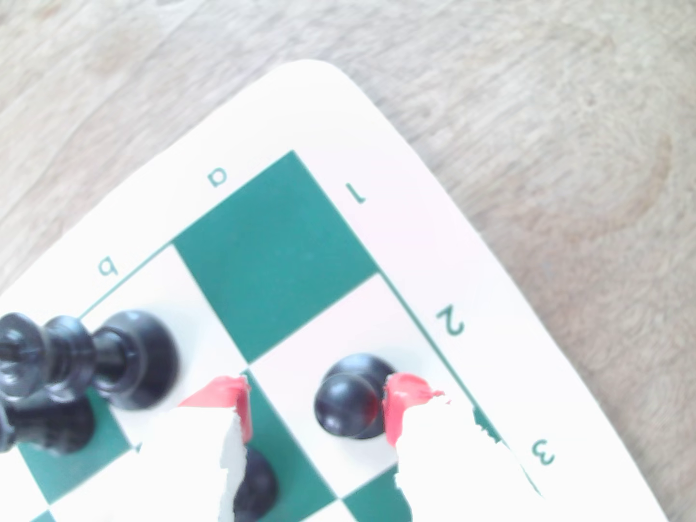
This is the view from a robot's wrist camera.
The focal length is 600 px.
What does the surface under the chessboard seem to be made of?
It looks like wood, with a pale, visible grain.

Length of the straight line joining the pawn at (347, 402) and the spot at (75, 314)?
~7.8 centimeters

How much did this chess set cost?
Can't tell from the photo.

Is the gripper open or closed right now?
The gripper is open, with its two fingertips apart.

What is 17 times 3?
51

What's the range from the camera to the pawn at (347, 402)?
~11.6 centimeters

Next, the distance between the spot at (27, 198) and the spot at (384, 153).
~10.5 centimeters

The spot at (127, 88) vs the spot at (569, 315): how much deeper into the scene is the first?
~2.8 centimeters

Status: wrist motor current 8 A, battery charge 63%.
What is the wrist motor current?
8 A

